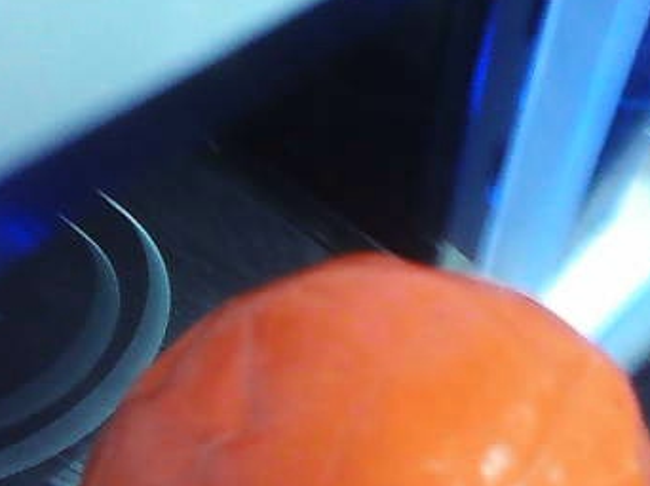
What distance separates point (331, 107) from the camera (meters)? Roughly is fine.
roughly 0.38 m
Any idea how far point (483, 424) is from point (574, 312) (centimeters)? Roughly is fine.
roughly 40 cm
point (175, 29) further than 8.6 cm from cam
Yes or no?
yes
